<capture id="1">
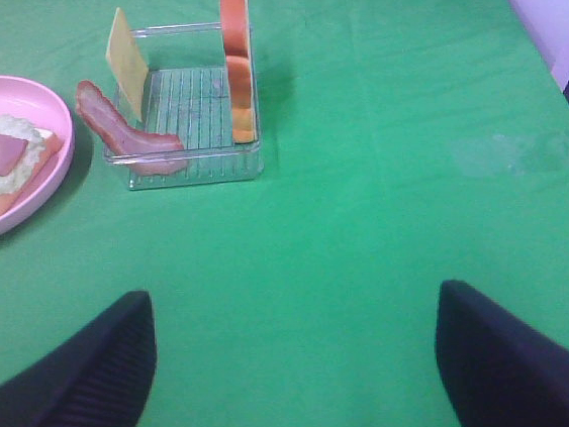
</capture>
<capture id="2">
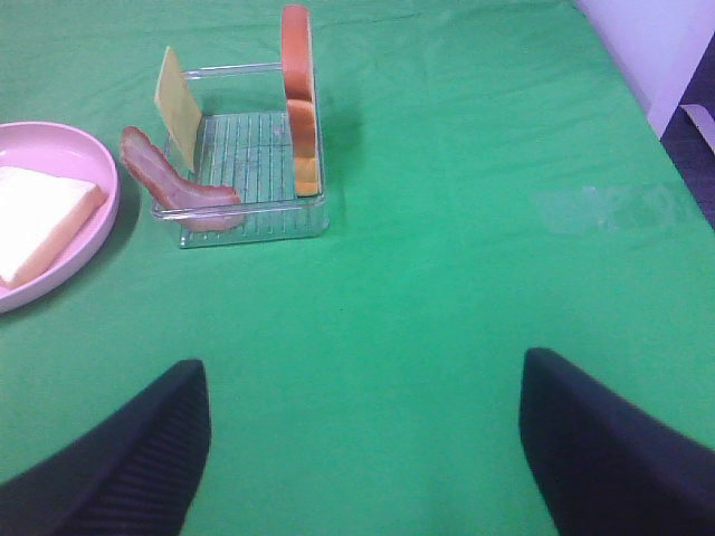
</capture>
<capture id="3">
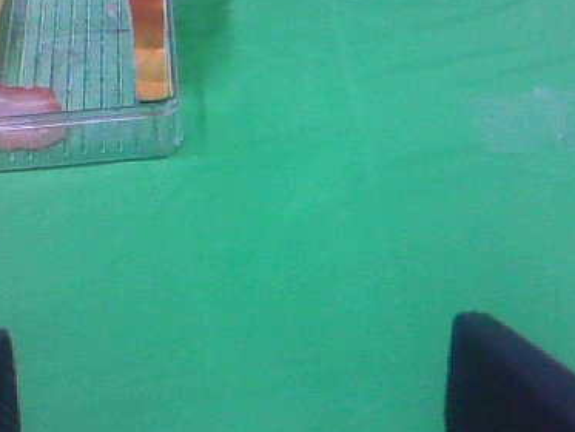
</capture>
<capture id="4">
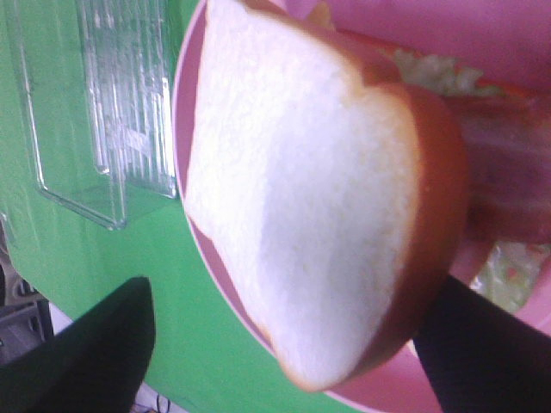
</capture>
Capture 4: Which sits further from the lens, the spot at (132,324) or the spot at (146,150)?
The spot at (146,150)
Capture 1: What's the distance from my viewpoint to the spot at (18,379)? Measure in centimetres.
8.2 centimeters
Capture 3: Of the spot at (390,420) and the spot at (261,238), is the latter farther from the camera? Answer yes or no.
Yes
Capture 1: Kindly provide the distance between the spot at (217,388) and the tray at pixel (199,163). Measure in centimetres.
19.2 centimeters
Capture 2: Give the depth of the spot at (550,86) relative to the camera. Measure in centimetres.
58.3 centimeters
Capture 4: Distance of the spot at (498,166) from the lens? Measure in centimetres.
12.8 centimeters
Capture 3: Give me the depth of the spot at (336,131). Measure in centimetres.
47.1 centimeters
